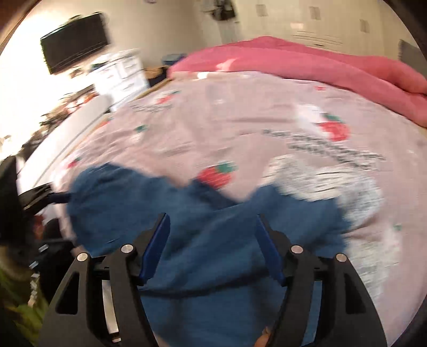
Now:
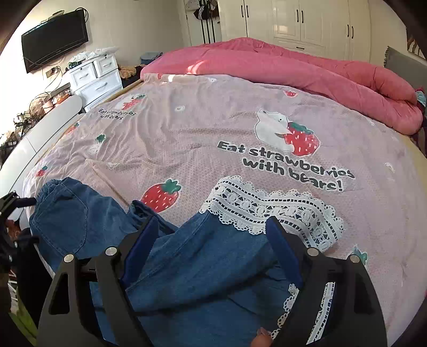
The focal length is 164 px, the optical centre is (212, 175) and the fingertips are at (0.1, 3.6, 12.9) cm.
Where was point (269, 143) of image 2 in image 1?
[307, 130]
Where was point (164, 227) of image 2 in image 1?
[224, 201]
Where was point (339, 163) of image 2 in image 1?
[370, 148]
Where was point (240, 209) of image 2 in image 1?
[296, 182]
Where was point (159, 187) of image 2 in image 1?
[215, 168]
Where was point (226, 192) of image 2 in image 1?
[283, 167]
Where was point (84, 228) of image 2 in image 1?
[135, 208]
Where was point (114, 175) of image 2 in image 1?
[163, 160]
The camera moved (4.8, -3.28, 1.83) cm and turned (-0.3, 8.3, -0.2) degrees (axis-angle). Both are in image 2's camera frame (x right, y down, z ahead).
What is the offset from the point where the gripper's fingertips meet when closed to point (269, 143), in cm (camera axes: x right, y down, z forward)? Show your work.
Match in image 1: (307, 130)
Lens distortion: too large to triangulate
Depth by eye ~ 29.4 cm
Right of the camera ~ 10.8 cm
Down from the camera ~ -6.1 cm
Offset = (right, down, depth) - fingertips = (10.8, -6.1, 29.4) - (0.1, 3.6, 12.9) = (10.7, -9.7, 16.5) cm
If I closed now, would that point be between the fingertips? no
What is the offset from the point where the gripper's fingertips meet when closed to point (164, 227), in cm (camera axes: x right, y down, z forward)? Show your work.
Match in image 1: (224, 201)
Lens distortion: too large to triangulate
Depth by eye ~ 18.7 cm
Right of the camera ~ -5.9 cm
Down from the camera ~ 6.3 cm
Offset = (right, down, depth) - fingertips = (-5.9, 6.3, 18.7) - (0.1, 3.6, 12.9) = (-6.0, 2.7, 5.8) cm
If I closed now, would that point be between the fingertips? no
